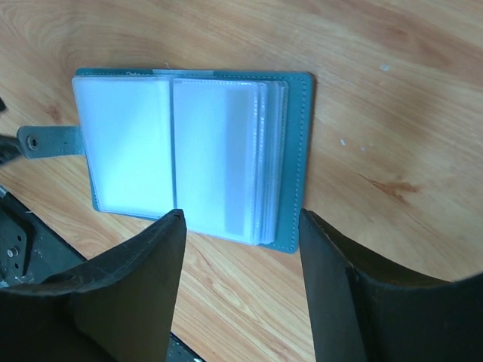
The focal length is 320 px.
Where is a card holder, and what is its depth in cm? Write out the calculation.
Pixel: (219, 173)
Edges: (188, 226), (193, 71)
Apparent size = √((193 - 188)² + (226 - 71)²) = 155 px
True size ≈ 9.7 cm
Distance = focal length × true size / apparent size = 320 × 9.7 / 155 = 20.0 cm
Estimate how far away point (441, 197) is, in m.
0.16
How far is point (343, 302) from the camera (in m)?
0.08
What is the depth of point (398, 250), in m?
0.17
